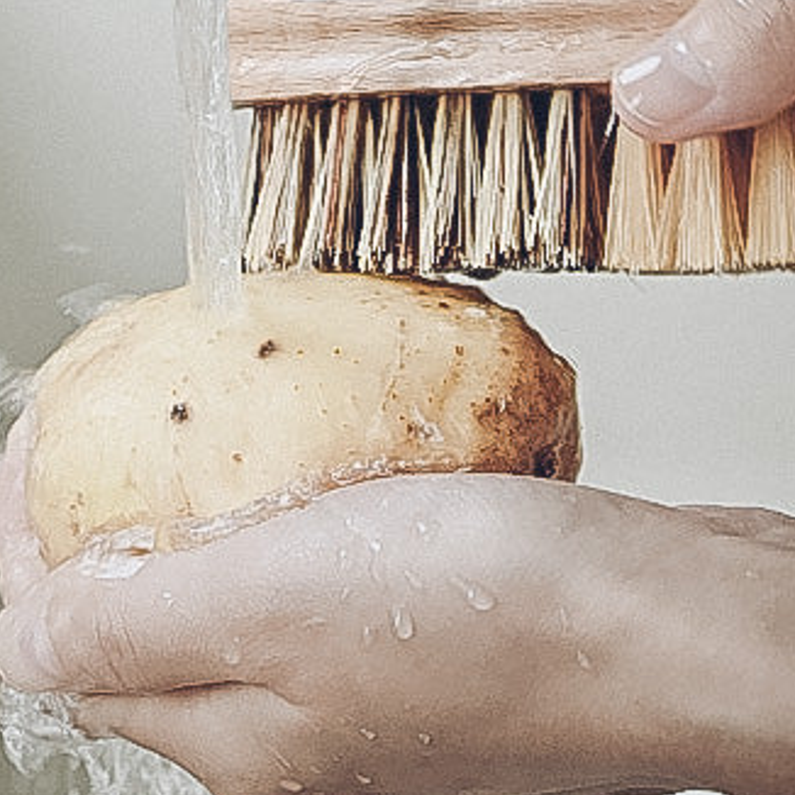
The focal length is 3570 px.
the spot at (298, 213) depth (from camera) ... 0.652 metres.
distance from camera to the potato at (284, 403) ... 0.621 metres.
the spot at (137, 788) range from camera ... 0.764 metres.
the spot at (206, 349) distance from viewpoint ... 0.633 metres.
